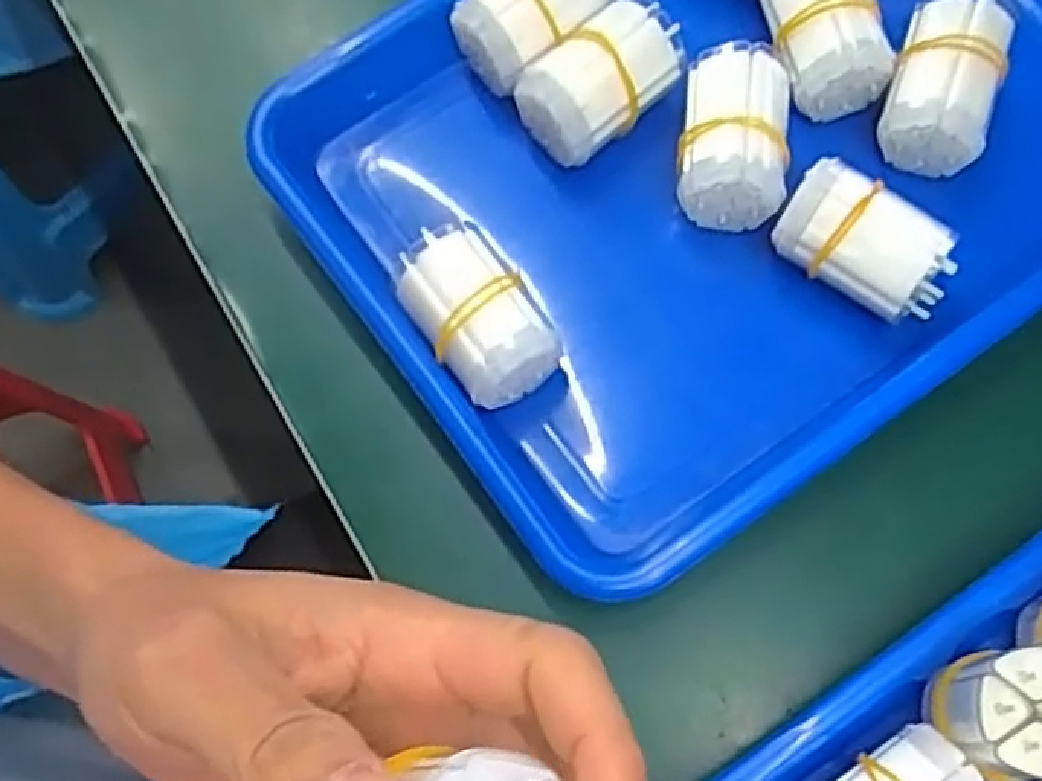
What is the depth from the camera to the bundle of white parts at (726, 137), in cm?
39.0
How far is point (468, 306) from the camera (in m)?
0.355
